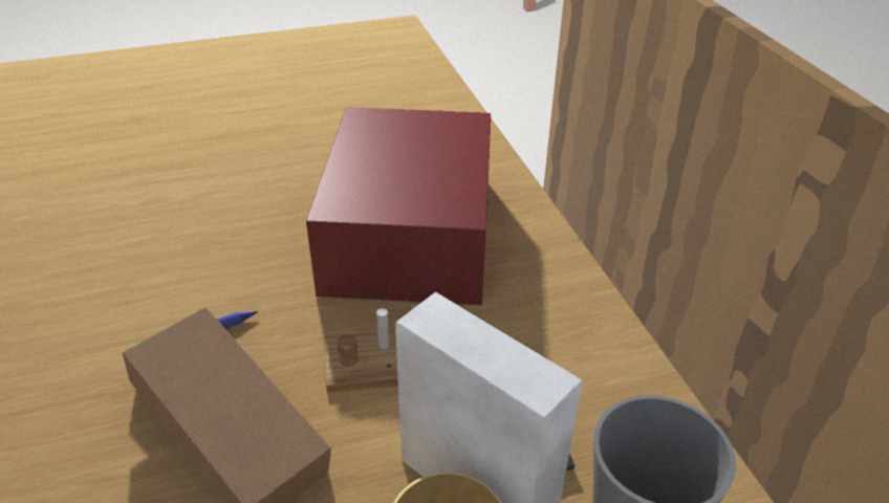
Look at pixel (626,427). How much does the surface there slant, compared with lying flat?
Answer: ~83 degrees
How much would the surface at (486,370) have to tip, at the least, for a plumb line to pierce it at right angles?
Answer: ~0 degrees
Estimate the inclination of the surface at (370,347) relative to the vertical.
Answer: ~90 degrees
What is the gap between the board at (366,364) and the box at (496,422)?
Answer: ~5.2cm
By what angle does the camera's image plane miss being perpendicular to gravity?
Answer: ~51 degrees
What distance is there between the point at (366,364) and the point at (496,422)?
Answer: ~19.9cm
